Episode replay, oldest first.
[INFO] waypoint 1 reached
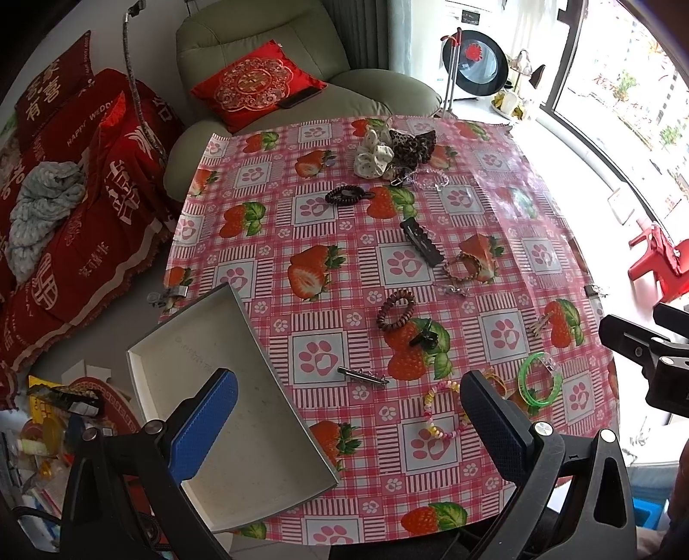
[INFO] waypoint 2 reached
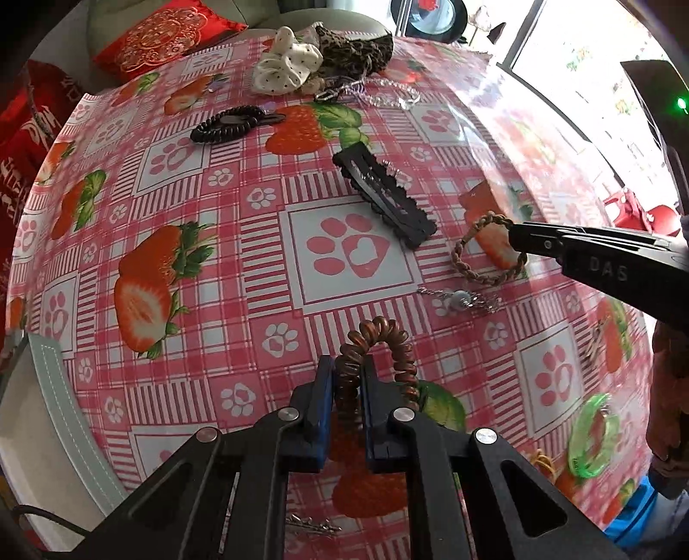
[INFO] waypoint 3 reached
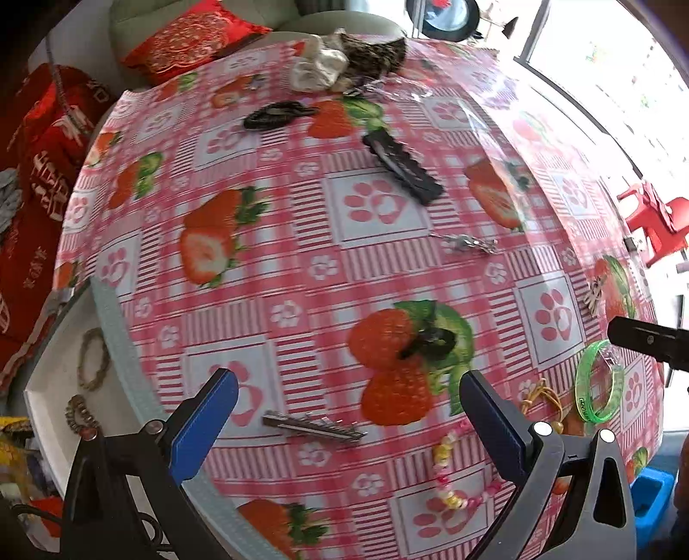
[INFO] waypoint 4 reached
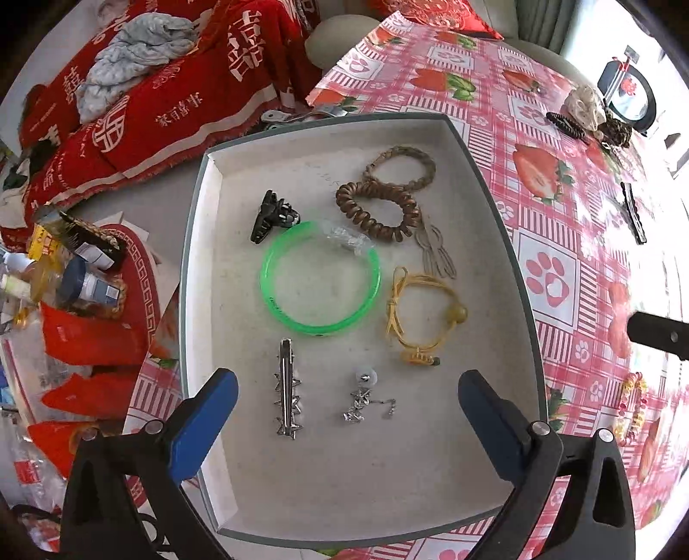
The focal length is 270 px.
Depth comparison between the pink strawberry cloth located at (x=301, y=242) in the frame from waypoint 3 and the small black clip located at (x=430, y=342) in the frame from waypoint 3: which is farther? The pink strawberry cloth
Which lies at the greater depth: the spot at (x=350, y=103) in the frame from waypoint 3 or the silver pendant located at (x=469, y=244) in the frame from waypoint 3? The spot at (x=350, y=103) in the frame from waypoint 3
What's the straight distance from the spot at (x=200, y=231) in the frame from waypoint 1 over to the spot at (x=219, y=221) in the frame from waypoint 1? Around 4.3 cm
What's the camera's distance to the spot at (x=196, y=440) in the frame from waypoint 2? Around 6.2 cm
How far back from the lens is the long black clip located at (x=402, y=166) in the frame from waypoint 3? Around 20.0 cm
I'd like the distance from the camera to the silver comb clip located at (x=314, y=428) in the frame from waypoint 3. Around 14.8 cm
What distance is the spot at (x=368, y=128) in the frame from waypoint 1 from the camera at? Around 51.8 cm
